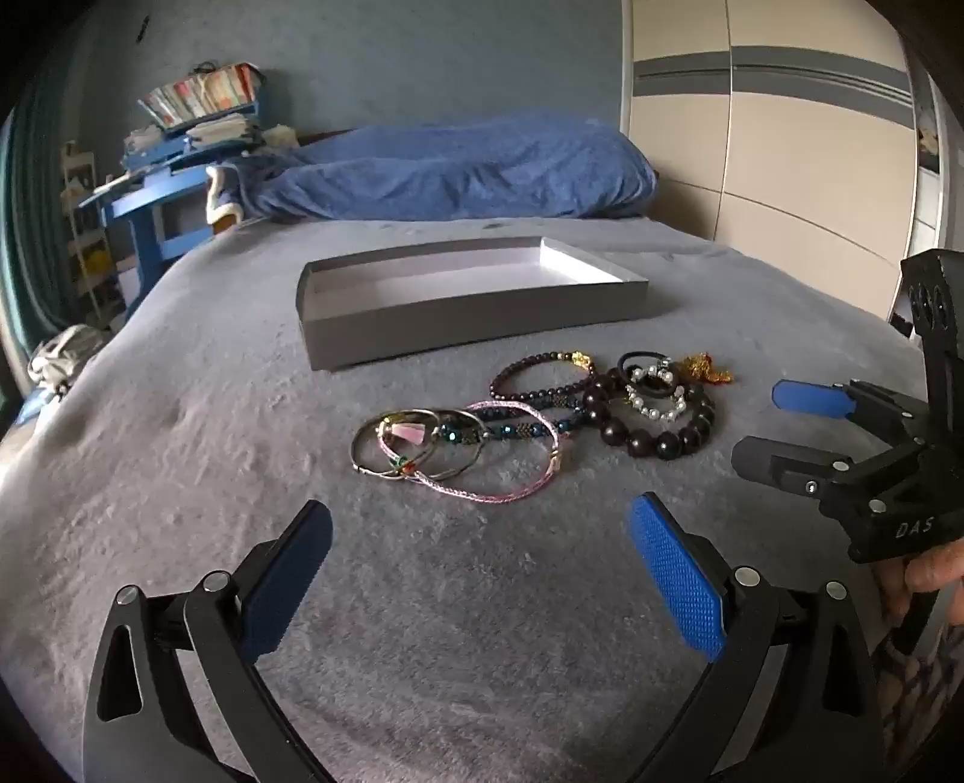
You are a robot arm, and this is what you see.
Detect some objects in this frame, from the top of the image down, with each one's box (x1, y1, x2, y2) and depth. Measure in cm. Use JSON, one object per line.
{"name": "blue blanket", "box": [218, 113, 656, 221], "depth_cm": 96.6}
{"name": "gray cardboard box", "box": [296, 237, 648, 370], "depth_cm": 31.9}
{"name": "black bead bracelet", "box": [489, 351, 596, 403], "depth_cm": 24.1}
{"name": "black hair tie", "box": [616, 351, 681, 399], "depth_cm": 21.5}
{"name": "black bead bracelet", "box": [583, 384, 715, 461], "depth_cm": 16.7}
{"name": "pink braided bracelet", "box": [377, 401, 561, 504], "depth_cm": 16.2}

